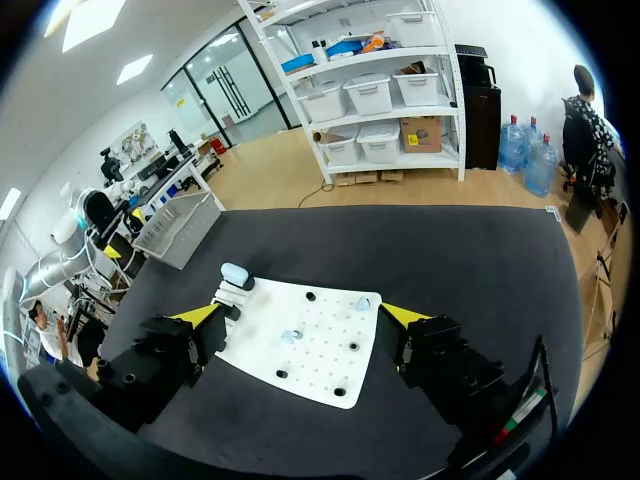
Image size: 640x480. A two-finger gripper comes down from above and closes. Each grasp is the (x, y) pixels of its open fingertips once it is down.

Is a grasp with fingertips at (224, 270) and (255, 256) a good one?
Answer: No

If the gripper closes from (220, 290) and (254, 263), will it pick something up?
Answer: Yes

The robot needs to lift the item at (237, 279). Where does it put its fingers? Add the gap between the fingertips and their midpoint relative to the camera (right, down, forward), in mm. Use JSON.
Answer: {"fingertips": [[234, 291], [246, 268]], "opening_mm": 48, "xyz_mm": [-114, 79, 344]}

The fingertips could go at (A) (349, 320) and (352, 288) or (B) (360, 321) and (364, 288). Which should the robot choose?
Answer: B

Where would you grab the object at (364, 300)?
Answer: [[363, 292], [363, 316]]

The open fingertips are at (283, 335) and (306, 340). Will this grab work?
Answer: Yes

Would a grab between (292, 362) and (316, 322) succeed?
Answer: No

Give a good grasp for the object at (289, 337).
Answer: [[275, 337], [314, 342]]

